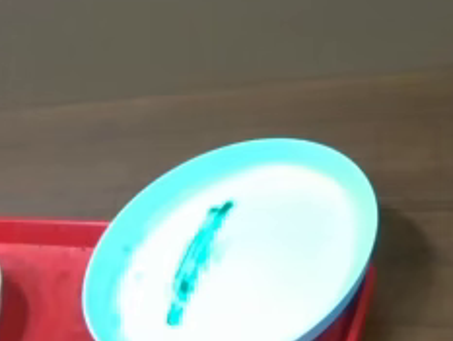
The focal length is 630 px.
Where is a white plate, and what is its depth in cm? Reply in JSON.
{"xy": [218, 285], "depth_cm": 37.2}
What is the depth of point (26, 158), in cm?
63.5
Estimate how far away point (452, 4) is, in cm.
58.9
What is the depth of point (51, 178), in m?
0.58
